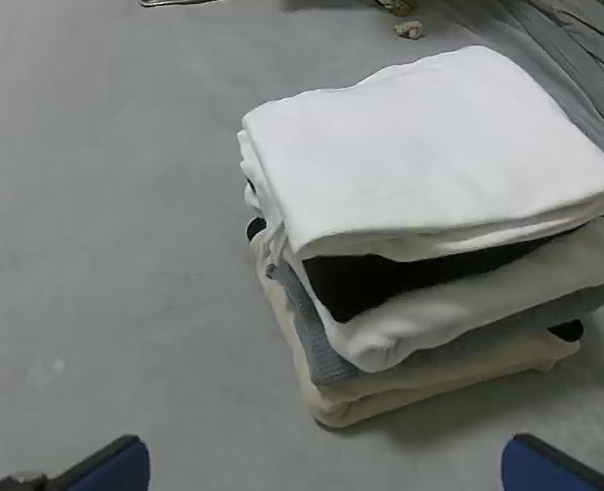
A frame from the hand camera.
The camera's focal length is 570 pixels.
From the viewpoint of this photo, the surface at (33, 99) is 55.3cm away.
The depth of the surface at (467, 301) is 27.0cm.
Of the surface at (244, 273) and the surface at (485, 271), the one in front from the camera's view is the surface at (485, 271).
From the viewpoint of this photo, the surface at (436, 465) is 30.2cm away.
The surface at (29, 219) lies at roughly 43.2cm from the camera.
